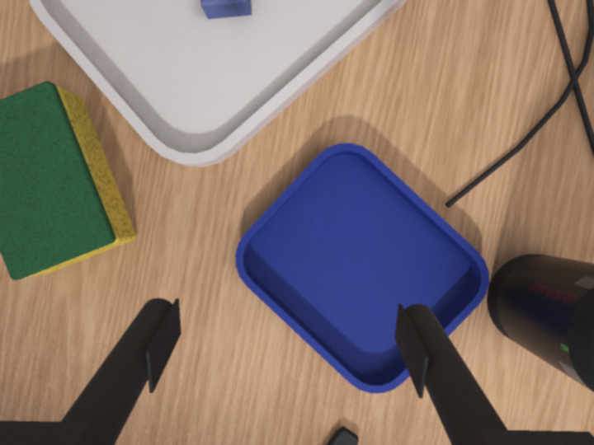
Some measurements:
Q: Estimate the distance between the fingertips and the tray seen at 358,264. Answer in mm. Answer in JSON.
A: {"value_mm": 140}
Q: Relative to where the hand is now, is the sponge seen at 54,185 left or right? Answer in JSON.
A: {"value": "left"}
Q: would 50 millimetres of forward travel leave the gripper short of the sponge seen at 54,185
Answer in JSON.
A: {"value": true}
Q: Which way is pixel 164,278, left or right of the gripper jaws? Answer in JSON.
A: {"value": "left"}
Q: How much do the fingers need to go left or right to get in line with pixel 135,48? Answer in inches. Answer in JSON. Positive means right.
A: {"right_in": -4.0}
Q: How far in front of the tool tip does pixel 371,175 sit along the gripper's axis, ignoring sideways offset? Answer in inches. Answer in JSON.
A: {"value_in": 5.6}
